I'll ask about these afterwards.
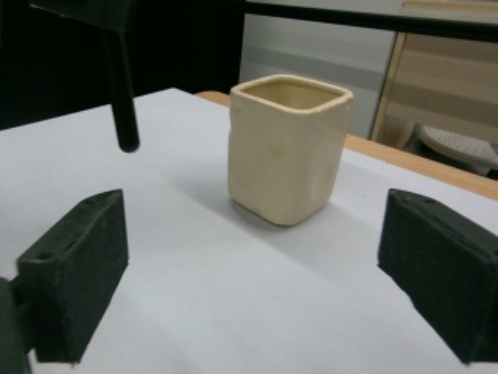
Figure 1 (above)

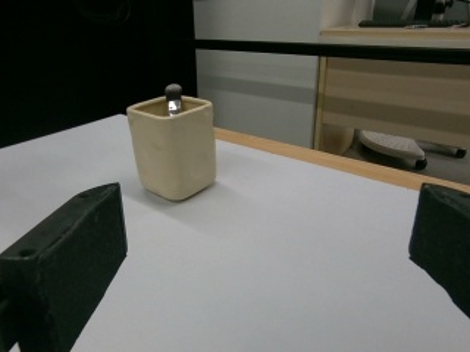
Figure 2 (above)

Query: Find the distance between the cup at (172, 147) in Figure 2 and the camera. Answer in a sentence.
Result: It's 34.1cm away.
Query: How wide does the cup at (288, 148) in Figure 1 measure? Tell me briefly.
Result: Probably around 9.5cm.
